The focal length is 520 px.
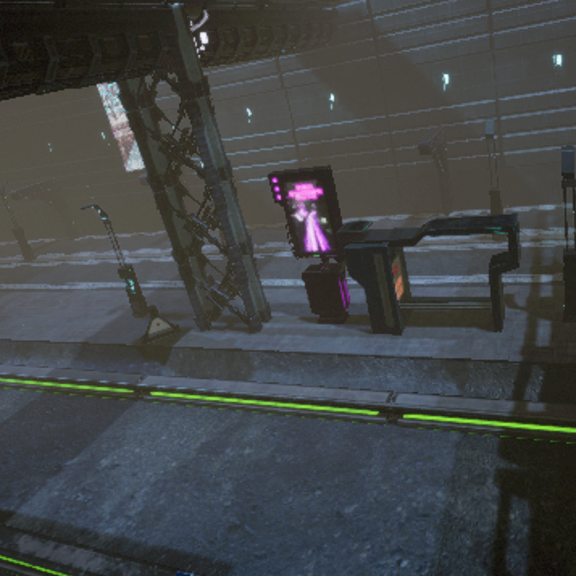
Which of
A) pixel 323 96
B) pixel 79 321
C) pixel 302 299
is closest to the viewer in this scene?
pixel 302 299

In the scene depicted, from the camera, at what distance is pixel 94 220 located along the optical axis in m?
42.4

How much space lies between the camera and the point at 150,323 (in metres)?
22.8

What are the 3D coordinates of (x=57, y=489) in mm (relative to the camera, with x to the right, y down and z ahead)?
(-6900, 6092, 17372)

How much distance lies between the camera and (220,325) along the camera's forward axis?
22.5 m

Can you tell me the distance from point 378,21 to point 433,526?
23.8 meters

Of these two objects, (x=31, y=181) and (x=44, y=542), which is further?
(x=31, y=181)

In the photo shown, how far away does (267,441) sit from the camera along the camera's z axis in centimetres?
1669

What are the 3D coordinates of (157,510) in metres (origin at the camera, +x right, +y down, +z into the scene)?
(-3.47, 6.08, 15.34)

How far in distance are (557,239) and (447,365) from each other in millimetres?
10297

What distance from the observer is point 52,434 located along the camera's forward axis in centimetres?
2026

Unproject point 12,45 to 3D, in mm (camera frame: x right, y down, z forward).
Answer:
(-5998, -5386, 11918)

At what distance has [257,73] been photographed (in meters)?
30.2

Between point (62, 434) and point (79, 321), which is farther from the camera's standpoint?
point (79, 321)

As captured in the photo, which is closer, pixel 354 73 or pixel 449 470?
pixel 449 470

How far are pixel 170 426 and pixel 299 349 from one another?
508cm

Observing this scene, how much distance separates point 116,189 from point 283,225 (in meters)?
13.8

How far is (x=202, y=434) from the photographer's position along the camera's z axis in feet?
58.7

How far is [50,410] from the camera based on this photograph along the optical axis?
21871mm

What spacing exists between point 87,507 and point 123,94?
1330cm

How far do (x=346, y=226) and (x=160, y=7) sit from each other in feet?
30.3

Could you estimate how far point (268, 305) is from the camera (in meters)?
21.7

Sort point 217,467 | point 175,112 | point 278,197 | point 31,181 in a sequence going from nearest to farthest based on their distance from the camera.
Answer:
point 217,467 → point 278,197 → point 175,112 → point 31,181
